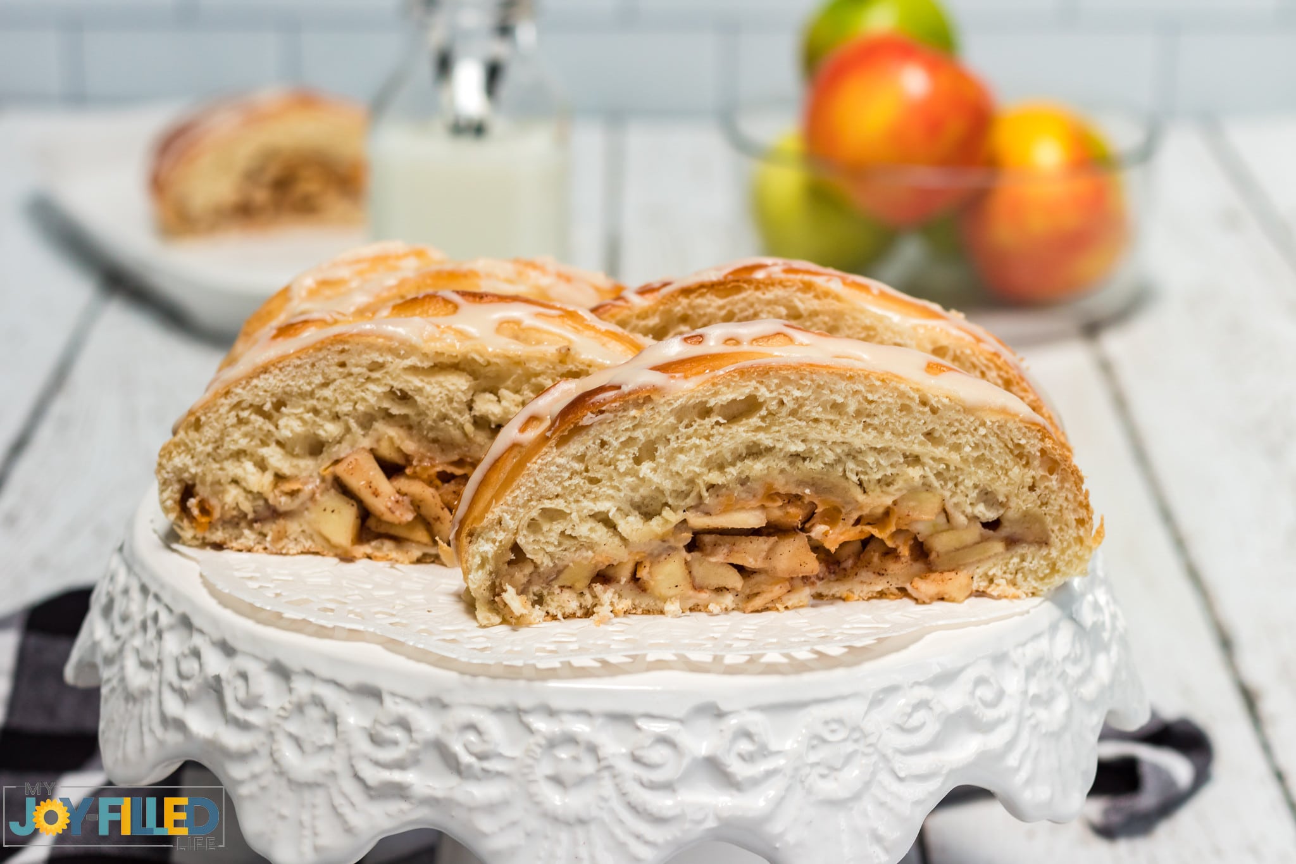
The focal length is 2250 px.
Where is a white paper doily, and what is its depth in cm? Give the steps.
Position in the image: (542, 647)
Opposite edges: (173, 549), (1041, 601)
Size in pixels = √((1041 − 173)² + (601 − 549)²) = 870 px
Physical size ≈ 18.9 cm
Depth = focal length × physical size ÷ size in pixels = 2250 × 18.9 ÷ 870 = 48.9 cm
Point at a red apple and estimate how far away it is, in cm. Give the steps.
Position in the image: (1047, 207)
Opposite edges: (1037, 300), (1055, 106)
Size in pixels = √((1055 − 1037)² + (300 − 106)²) = 195 px
Physical size ≈ 7.1 cm
Depth = focal length × physical size ÷ size in pixels = 2250 × 7.1 ÷ 195 = 81.9 cm
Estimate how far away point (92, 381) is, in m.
0.813
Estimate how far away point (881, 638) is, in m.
0.480
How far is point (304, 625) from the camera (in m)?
0.481
